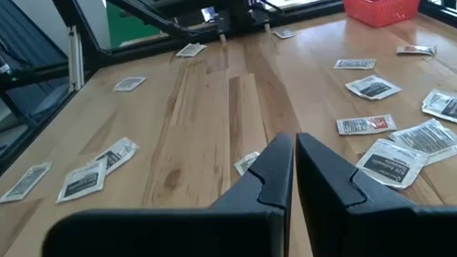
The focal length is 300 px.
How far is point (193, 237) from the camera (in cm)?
3.5
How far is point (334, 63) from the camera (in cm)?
49.4
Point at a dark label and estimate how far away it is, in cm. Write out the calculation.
Pixel: (382, 165)
Edges: (368, 159), (405, 175)
Size in the image = sqrt((405 - 368)^2 + (175 - 159)^2) = 40 px
Physical size: about 3.6 cm
Depth = focal length * physical size / size in the image = 300 * 3.6 / 40 = 27.0 cm
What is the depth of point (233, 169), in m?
0.322
